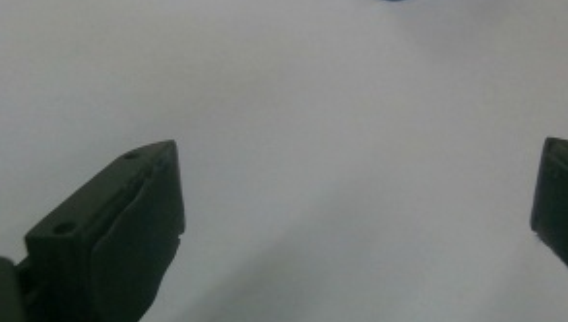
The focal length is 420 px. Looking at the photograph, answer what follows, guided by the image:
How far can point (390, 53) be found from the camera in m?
0.219

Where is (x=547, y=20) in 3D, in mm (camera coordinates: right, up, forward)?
(172, 92, 256)

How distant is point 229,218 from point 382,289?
6.0 cm

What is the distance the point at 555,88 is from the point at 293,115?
0.489 feet

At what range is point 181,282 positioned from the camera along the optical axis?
0.143m

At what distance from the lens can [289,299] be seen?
0.465ft

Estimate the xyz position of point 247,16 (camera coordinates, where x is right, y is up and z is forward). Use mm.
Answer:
(-20, 78, 225)

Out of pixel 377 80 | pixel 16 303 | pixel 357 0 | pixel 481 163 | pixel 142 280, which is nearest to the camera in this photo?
pixel 16 303

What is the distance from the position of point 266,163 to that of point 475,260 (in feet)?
0.290

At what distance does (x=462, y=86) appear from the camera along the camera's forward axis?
21.0 cm

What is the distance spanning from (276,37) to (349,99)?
0.054m

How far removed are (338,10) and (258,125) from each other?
3.86 inches

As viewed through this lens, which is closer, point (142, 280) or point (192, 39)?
point (142, 280)

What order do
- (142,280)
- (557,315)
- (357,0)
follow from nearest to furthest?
(142,280)
(557,315)
(357,0)

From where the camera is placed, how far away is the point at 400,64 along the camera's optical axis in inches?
8.45

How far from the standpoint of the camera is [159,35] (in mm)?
209

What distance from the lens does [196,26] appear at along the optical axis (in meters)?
0.216

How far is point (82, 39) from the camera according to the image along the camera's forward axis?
0.202 metres

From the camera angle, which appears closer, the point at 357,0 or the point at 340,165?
the point at 340,165

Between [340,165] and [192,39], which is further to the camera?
[192,39]

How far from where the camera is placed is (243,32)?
21.8cm

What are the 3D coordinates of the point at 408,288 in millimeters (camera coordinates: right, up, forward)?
(44, -44, 147)

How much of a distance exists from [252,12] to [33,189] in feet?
0.445
